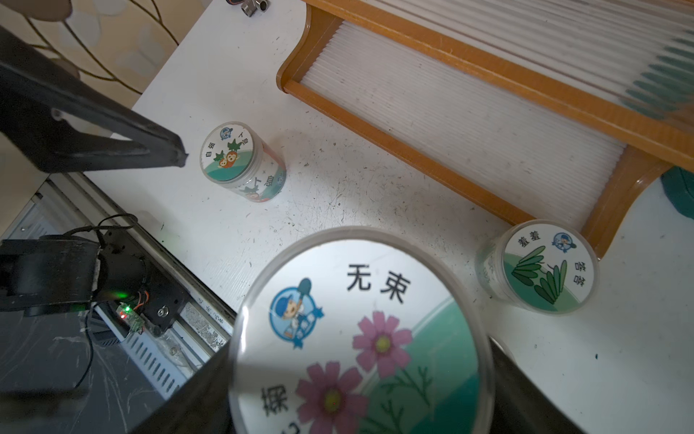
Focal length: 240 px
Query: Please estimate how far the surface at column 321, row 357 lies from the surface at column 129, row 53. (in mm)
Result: 704
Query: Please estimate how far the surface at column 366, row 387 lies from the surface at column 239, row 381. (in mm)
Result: 40
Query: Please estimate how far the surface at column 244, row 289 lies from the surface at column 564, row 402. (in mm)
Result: 418
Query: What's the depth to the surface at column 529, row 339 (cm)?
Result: 28.9
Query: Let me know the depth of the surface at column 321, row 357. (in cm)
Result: 7.4
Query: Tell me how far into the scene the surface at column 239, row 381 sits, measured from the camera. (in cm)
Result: 7.6
